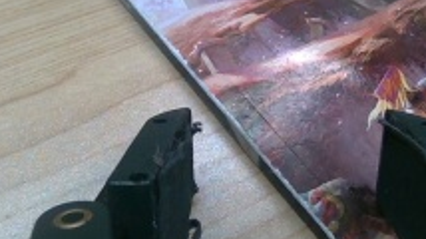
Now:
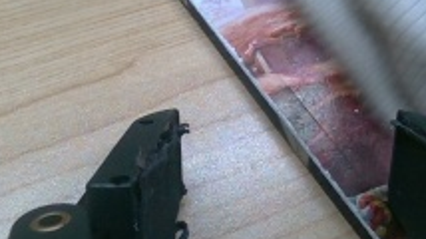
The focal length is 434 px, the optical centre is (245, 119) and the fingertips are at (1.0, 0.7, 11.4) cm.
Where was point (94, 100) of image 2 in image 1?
[34, 113]
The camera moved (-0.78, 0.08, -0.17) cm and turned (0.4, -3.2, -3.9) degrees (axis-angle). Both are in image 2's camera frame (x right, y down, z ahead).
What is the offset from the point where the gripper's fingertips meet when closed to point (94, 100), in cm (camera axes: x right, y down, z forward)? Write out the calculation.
In image 1: (34, 113)
Lens distortion: small
Without the rotation = (34, 113) rotated by (-0.4, 3.2, 3.9) degrees = (64, 103)
Shift in x = 64 - 94 = -30 px
Pixels from centre = 64 - 245 = -181 px
Depth = (focal length × move right - pixels from centre × move ahead) / shift = (434 × (-0.78) - (-181) × (-0.17)) / (-30) = (-338.52 - 30.77) / (-30) = -369.29 / (-30) = 12.3 cm
Right of the camera = (x - centre x) × depth / focal length = (94 - 245) × 12.3 / 434 = -4.3 cm
Down from the camera = (y - centre y) × depth / focal length = (100 - 119) × 12.3 / 434 = -0.5 cm
From the fingertips = (right, down, depth) - fingertips = (-4.3, -0.5, 12.3) - (1.0, 0.7, 11.4) = (-5.3, -1.2, 0.9) cm
Between the fingers? no
